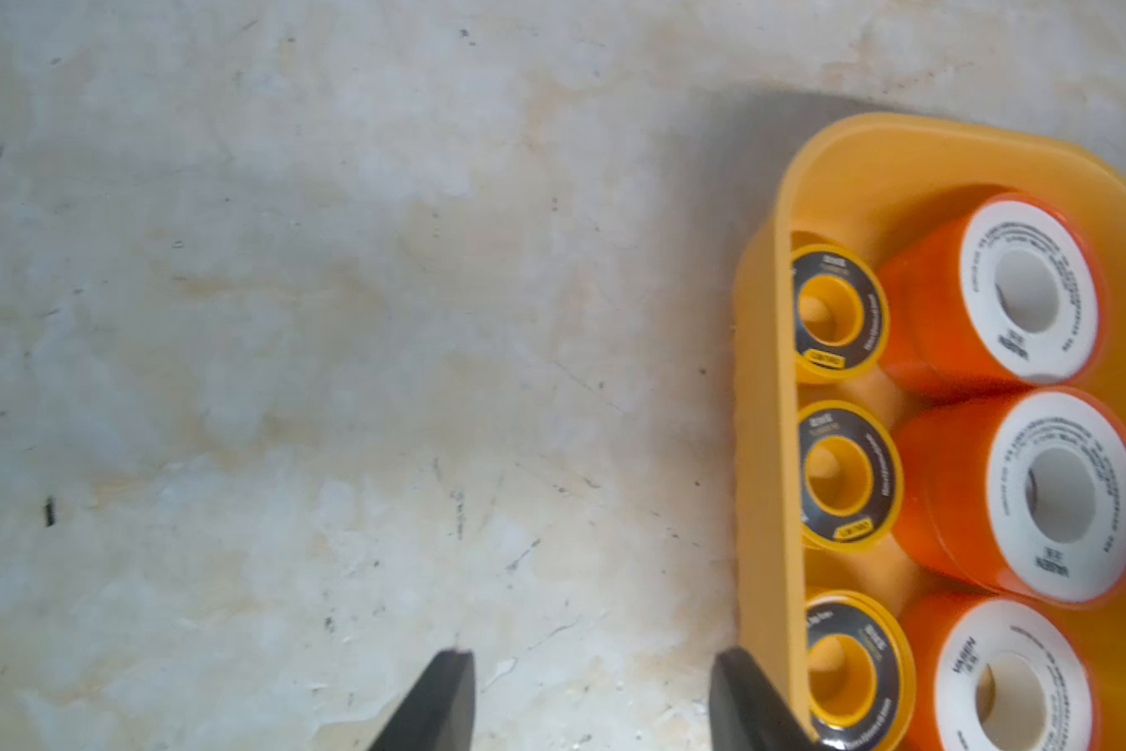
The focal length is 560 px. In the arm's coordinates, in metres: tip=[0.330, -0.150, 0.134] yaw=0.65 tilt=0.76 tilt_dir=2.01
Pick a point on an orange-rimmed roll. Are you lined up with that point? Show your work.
Orange-rimmed roll: pixel (990, 288)
Where the gripper would land if lowered vertically: (542, 592)
Gap right in the image: about 0.162 m
Gap up in the image: about 0.102 m
Image right, in the arm's axes = (cos(yaw), sin(yaw)) = (cos(0.65), sin(0.65)) = (0.796, 0.605)
Image up, in the arm's axes = (-sin(yaw), cos(yaw)) = (-0.605, 0.796)
Move = gap right * image right + gap up * image up = 0.162 * (0.796, 0.605) + 0.102 * (-0.605, 0.796) = (0.067, 0.179) m
Goal = tip + move = (0.330, -0.150) + (0.067, 0.179) = (0.397, 0.029) m
Length of the move = sqrt(0.067^2 + 0.179^2) = 0.191 m
Lined up (within 0.02 m)? 0.191 >= 0.02, so no
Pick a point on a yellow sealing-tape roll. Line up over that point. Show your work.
Yellow sealing-tape roll: pixel (840, 303)
Where the gripper would land if lowered vertically: (542, 592)
Gap right in the image: about 0.122 m
Gap up in the image: about 0.107 m
Image right, in the arm's axes = (cos(yaw), sin(yaw)) = (cos(0.65), sin(0.65)) = (0.796, 0.605)
Image up, in the arm's axes = (-sin(yaw), cos(yaw)) = (-0.605, 0.796)
Move = gap right * image right + gap up * image up = 0.122 * (0.796, 0.605) + 0.107 * (-0.605, 0.796) = (0.032, 0.159) m
Goal = tip + move = (0.330, -0.150) + (0.032, 0.159) = (0.362, 0.009) m
Length of the move = sqrt(0.032^2 + 0.159^2) = 0.162 m
Lined up already (within 0.02 m)? 0.162 >= 0.02, so no
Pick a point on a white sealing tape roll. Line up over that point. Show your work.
White sealing tape roll: pixel (1002, 731)
Where the gripper would land if lowered vertically: (542, 592)
Gap right in the image: about 0.171 m
Gap up in the image: about -0.048 m
Image right, in the arm's axes = (cos(yaw), sin(yaw)) = (cos(0.65), sin(0.65)) = (0.796, 0.605)
Image up, in the arm's axes = (-sin(yaw), cos(yaw)) = (-0.605, 0.796)
Move = gap right * image right + gap up * image up = 0.171 * (0.796, 0.605) + (-0.048) * (-0.605, 0.796) = (0.165, 0.065) m
Goal = tip + move = (0.330, -0.150) + (0.165, 0.065) = (0.495, -0.085) m
Length of the move = sqrt(0.165^2 + 0.065^2) = 0.177 m
Lined up already (within 0.02 m)? 0.177 >= 0.02, so no
